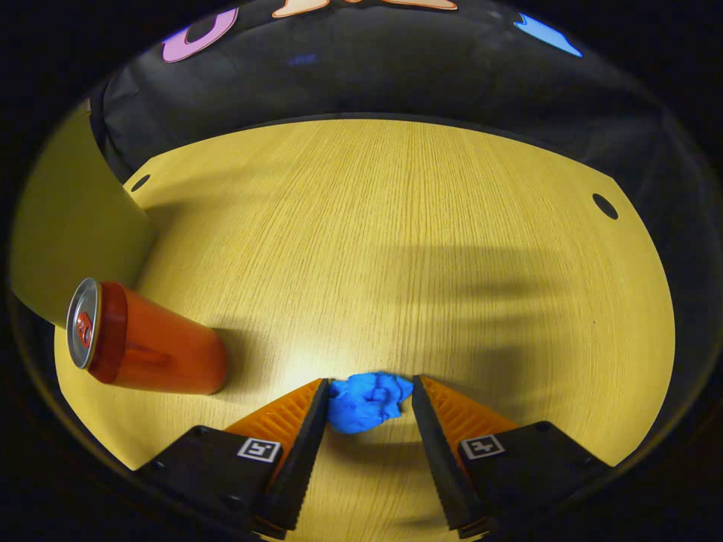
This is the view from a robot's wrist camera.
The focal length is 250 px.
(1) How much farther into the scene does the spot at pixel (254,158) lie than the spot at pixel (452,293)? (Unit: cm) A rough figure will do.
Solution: 11 cm
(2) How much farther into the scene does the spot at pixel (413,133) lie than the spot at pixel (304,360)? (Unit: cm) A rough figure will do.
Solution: 14 cm
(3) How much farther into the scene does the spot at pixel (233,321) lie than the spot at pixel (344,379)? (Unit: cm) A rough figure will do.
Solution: 2 cm
